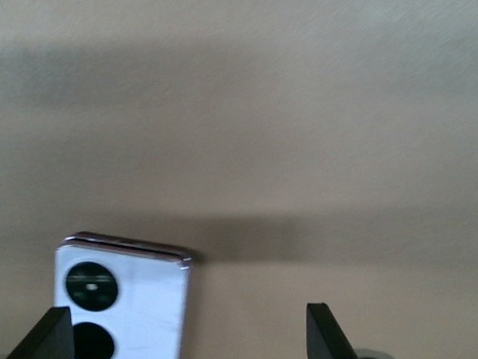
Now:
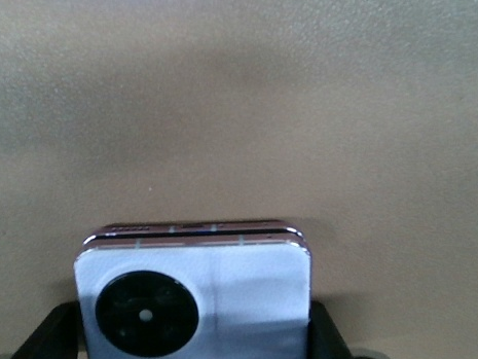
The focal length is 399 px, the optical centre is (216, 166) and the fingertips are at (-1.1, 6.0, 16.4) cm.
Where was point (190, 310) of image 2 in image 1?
[116, 288]
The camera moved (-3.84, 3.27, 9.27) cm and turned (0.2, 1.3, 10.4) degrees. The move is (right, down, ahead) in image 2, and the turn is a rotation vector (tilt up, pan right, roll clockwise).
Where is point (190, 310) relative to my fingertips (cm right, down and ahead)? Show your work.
Match in image 1: (116, 288)
Lens distortion: small
With the camera's turn undone = (116, 288) rotated by (-0.2, -1.3, -10.4) degrees = (130, 307)
Disparity in x = 130 - 190 = -60 px
Pixels from centre = 130 - 216 = -86 px
Depth = (focal length · move right - pixels from centre · move ahead) / disparity = (399 · (-3.84) - (-86) · 9.27) / (-60) = (-1532.16 - (-797.22)) / (-60) = -734.94 / (-60) = 12.2 cm
Right of the camera = (x - centre x) · depth / focal length = (190 - 216) · 12.2 / 399 = -0.8 cm
Down from the camera = (y - centre y) · depth / focal length = (310 - 166) · 12.2 / 399 = 4.4 cm
Offset = (right, down, depth) - fingertips = (-0.8, 4.4, 12.2) - (-1.1, 6.0, 16.4) = (0.3, -1.6, -4.2) cm
If I closed now, would that point be between the fingertips? no
